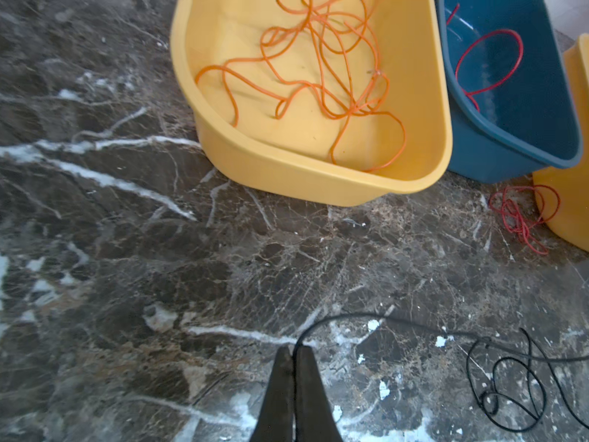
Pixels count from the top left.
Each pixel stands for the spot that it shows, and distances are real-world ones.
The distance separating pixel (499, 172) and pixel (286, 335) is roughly 23.3 centimeters.
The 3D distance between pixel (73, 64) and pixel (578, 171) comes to 43.5 centimeters.
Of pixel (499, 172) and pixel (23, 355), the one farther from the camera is pixel (499, 172).
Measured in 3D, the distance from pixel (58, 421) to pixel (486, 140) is 30.1 centimeters.
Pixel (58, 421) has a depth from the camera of 11.3 centimeters.
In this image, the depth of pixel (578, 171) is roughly 24.9 centimeters.
